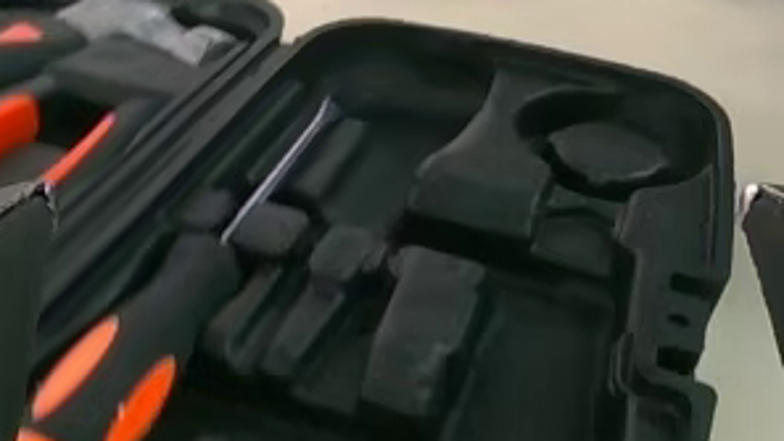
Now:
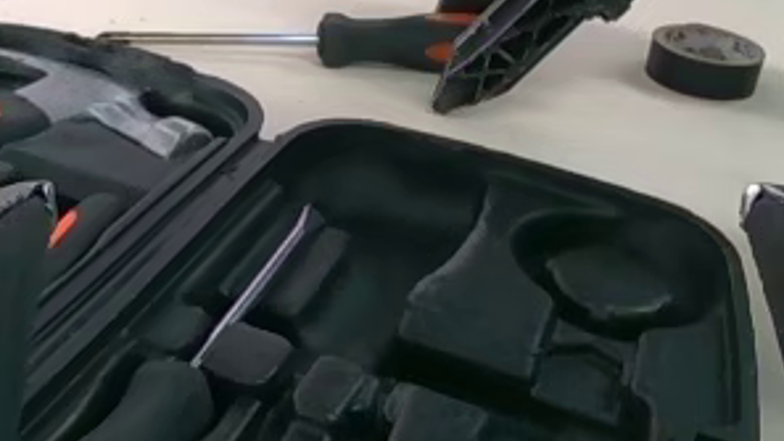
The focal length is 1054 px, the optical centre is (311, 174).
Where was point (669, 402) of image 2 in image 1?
[653, 251]
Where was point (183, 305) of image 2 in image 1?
[212, 190]
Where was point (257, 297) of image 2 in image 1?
[280, 180]
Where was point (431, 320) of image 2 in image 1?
[437, 193]
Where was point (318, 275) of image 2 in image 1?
[335, 160]
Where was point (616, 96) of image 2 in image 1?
out of view
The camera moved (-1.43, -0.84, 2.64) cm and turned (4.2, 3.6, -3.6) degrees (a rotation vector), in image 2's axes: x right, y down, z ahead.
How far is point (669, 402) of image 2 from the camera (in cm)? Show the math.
Same point in image 1: (653, 251)
Lens distortion: small
Corrected for the turn = (653, 251) rotated by (-4.2, -3.6, 3.6) degrees = (576, 346)
Parallax in x = 576 - 669 = -93 px
Pixels from centre = 576 - 311 = 265 px
Depth = (focal length × move right - pixels from centre × move ahead) / parallax = (1054 × (-1.43) - 265 × 2.64) / (-93) = (-1507.22 - 699.6) / (-93) = -2206.82 / (-93) = 23.7 cm
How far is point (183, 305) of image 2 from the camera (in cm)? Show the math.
Same point in image 1: (212, 190)
Lens distortion: small
Corrected for the turn = (212, 190) rotated by (-4.2, -3.6, 3.6) degrees = (141, 259)
Parallax in y = 259 - 305 = -46 px
Pixels from centre = 259 - 174 = 85 px
Depth = (focal length × move down - pixels from centre × move ahead) / parallax = (1054 × (-0.84) - 85 × 2.64) / (-46) = (-885.36 - 224.4) / (-46) = -1109.76 / (-46) = 24.1 cm
